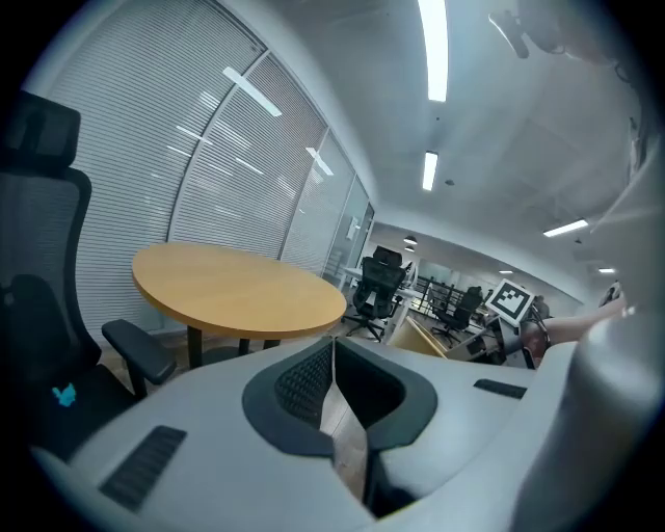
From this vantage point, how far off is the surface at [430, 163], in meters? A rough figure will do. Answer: The camera is separated from the surface at [430, 163] by 2.26m.
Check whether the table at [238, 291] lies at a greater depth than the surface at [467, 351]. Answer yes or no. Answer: Yes
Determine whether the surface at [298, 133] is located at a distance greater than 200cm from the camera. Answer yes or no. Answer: No
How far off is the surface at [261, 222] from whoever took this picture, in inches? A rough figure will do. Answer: From where the picture was taken, the surface at [261, 222] is about 56in away.
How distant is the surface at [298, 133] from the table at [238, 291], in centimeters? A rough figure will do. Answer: The 3D distance between the table at [238, 291] and the surface at [298, 133] comes to 173cm.
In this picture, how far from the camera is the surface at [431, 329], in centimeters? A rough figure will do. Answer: The surface at [431, 329] lies at roughly 298cm from the camera.
